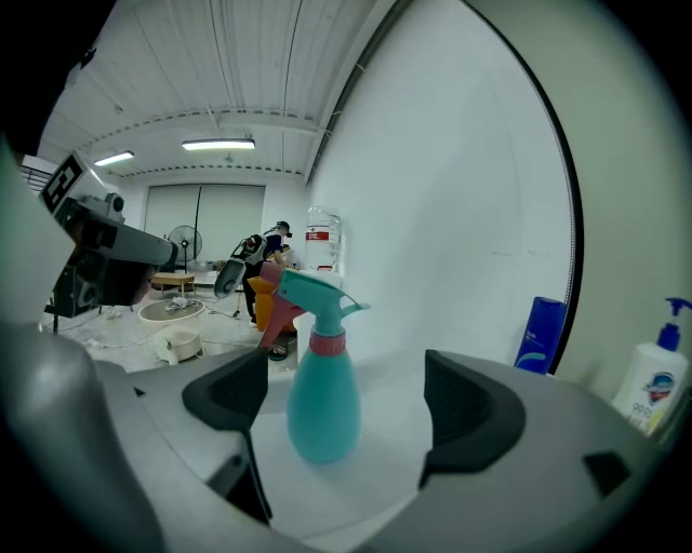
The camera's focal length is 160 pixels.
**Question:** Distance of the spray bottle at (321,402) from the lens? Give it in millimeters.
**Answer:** 125

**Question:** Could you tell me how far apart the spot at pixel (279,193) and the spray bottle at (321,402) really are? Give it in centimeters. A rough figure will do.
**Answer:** 438

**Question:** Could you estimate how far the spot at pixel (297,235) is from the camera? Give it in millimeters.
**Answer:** 3854

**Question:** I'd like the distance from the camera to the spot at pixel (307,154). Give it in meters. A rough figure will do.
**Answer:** 2.79

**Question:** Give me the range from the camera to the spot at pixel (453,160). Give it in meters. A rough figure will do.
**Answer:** 0.34

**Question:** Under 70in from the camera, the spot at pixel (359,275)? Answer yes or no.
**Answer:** yes

